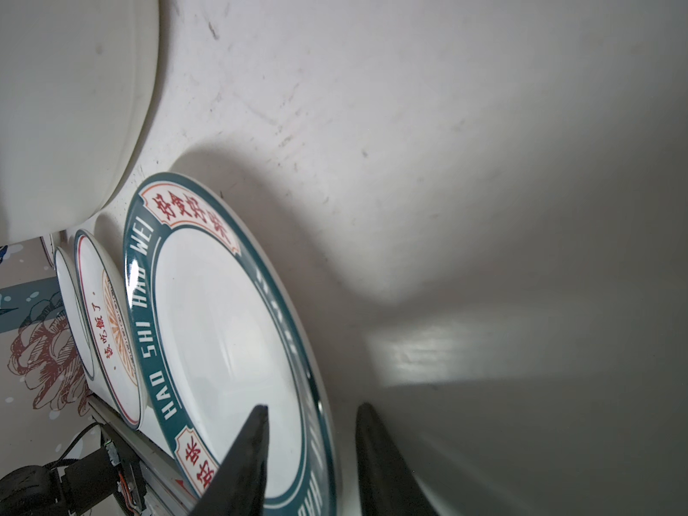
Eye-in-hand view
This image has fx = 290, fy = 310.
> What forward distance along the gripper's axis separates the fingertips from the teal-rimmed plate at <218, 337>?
I'd say 54mm.
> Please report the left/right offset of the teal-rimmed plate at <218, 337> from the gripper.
My estimate is 47mm to the left.
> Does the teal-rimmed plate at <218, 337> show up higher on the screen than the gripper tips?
Yes.
